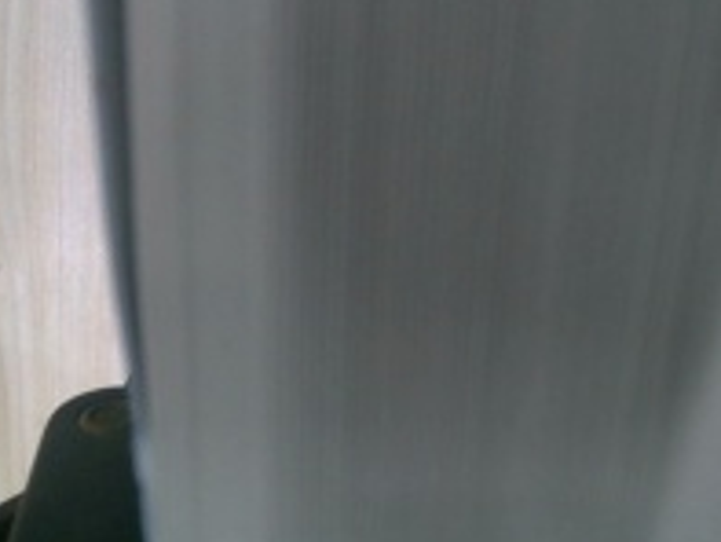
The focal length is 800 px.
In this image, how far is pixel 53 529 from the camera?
2.68 inches

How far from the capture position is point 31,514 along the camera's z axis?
0.229ft

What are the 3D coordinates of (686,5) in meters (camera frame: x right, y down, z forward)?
(0.021, -0.017, 0.051)

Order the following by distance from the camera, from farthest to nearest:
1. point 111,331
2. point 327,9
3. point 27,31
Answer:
point 111,331 > point 27,31 > point 327,9

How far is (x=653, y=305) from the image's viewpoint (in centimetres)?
5.6

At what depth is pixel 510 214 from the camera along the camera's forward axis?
53 millimetres

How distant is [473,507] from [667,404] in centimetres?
1.6

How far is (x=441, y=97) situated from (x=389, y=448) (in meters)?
0.025

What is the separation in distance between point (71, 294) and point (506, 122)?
10.08 inches

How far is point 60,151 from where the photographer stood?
26.4 centimetres

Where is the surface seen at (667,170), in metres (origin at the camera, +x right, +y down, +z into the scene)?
(0.020, -0.007, 0.053)

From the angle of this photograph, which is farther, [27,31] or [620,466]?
[27,31]

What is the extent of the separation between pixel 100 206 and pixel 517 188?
24.1cm

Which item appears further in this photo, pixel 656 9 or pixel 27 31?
pixel 27 31

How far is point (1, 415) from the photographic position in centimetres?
29.5

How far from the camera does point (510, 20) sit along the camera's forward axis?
5.0 centimetres

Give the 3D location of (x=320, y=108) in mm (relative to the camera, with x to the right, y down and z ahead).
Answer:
(-3, -11, 51)

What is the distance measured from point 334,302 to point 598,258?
0.018m

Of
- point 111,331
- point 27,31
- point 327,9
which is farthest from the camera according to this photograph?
point 111,331

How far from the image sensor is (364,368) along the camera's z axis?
0.056 metres

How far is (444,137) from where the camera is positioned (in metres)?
0.052

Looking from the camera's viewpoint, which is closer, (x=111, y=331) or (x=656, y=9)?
(x=656, y=9)
